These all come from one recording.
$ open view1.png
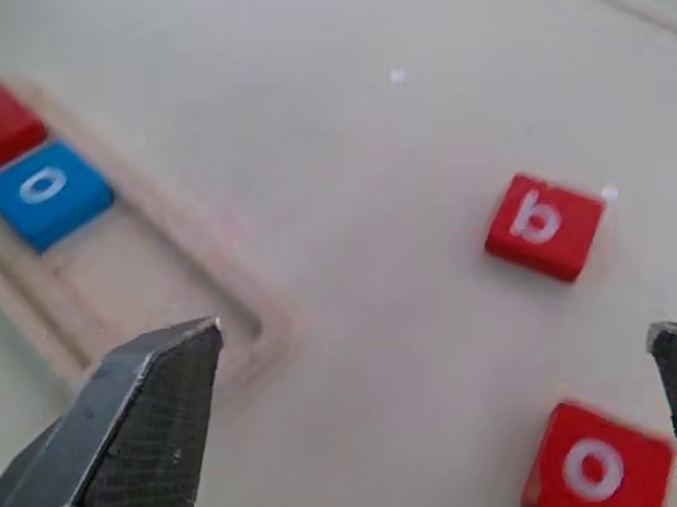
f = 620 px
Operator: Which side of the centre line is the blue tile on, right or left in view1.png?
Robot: left
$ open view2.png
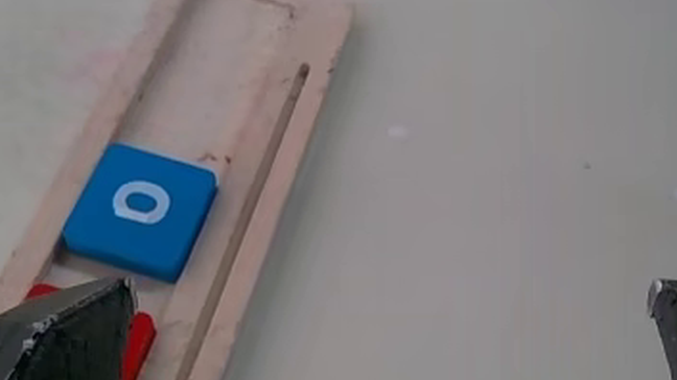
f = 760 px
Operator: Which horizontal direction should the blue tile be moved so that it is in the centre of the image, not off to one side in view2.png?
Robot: right
